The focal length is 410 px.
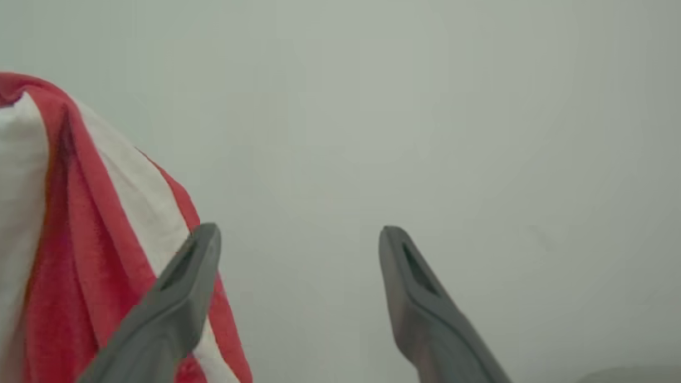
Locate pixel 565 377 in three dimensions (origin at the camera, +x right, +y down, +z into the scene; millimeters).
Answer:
(320, 267, 585)

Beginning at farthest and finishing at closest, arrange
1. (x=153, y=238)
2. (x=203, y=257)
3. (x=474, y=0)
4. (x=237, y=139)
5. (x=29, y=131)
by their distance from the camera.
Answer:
(x=237, y=139) > (x=474, y=0) > (x=153, y=238) > (x=29, y=131) > (x=203, y=257)

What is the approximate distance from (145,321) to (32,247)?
151 mm

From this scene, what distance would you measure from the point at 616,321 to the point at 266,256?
0.507 m

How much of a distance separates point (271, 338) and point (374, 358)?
0.182 m

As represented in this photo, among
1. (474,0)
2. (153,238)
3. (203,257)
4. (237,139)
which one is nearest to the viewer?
(203,257)

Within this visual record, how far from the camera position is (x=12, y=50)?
2.252 ft

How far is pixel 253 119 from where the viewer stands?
61.0cm

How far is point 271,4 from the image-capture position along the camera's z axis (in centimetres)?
57.0

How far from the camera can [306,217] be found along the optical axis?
62.2 cm

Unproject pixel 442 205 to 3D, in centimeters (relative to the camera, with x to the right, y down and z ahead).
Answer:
(13.8, 2.1, 57.4)

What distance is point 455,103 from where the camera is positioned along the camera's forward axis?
21.42 inches

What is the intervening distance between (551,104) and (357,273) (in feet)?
1.136

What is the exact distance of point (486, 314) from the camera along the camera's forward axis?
59.2cm

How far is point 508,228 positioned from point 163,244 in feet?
1.579

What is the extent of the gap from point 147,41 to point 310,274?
0.452 m

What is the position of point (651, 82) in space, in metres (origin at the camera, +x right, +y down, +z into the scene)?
(0.357, -0.125, 0.492)

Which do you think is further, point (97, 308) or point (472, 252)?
point (472, 252)

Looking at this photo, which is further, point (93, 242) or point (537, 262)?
point (537, 262)

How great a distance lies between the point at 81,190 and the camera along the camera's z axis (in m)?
0.179

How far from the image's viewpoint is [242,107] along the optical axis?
610 millimetres

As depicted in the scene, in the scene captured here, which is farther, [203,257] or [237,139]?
[237,139]

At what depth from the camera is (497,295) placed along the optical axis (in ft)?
1.911
